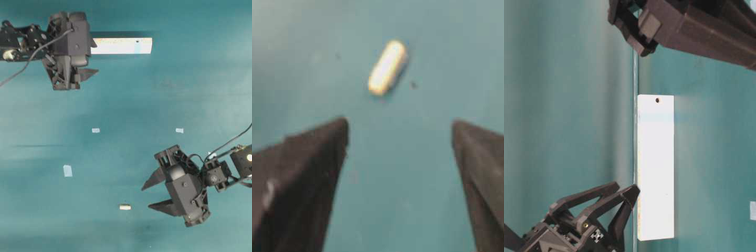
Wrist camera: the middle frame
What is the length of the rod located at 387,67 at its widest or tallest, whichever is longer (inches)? 1.1
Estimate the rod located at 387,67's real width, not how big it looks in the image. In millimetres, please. 13
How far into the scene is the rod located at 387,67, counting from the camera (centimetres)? 23.7
